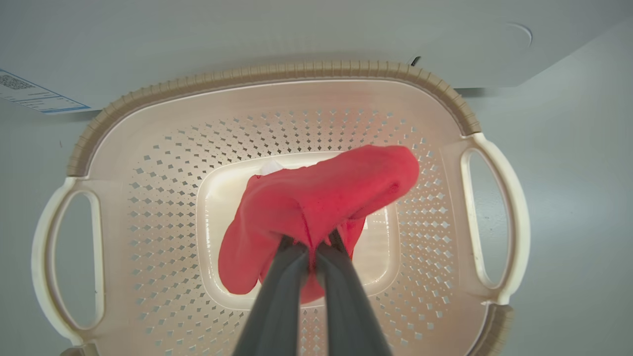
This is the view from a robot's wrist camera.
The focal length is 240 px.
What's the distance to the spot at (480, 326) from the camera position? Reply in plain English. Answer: Its depth is about 6.0 inches.
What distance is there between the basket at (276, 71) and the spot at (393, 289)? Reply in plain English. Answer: About 9.5 inches.
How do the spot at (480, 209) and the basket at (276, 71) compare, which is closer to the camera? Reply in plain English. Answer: The closer one is the basket at (276, 71).
